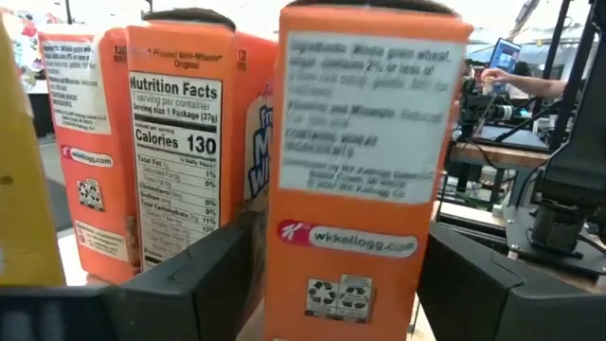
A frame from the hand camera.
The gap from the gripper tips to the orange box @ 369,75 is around 2.4 in.
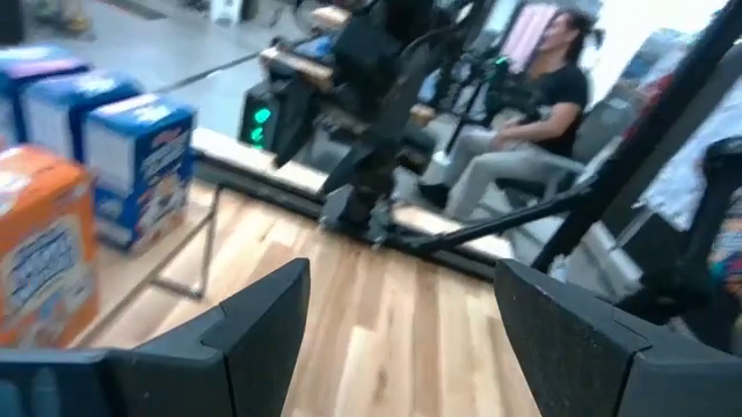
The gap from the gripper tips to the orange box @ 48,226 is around 8.1 in.
